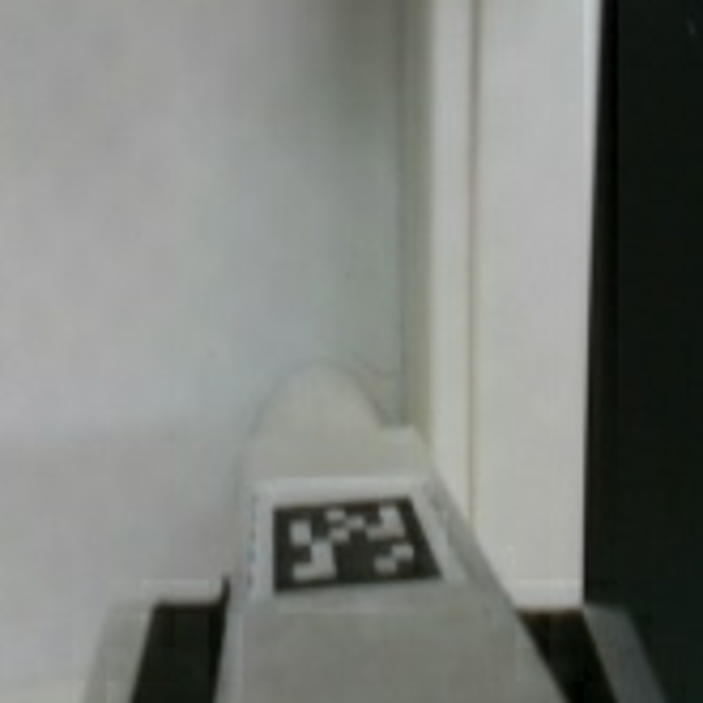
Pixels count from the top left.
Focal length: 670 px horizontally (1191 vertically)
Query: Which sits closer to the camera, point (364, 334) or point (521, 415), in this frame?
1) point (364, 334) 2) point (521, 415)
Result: 2
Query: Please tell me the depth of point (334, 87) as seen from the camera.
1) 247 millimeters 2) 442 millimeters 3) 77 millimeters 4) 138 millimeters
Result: 4
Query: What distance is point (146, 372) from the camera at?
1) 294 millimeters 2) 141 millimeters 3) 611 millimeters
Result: 2
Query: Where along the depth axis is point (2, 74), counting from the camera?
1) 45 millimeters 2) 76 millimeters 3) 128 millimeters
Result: 3
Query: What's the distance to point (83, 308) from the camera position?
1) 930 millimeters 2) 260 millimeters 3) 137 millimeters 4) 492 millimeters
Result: 3
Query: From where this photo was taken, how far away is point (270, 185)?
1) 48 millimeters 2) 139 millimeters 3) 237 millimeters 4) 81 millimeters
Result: 2
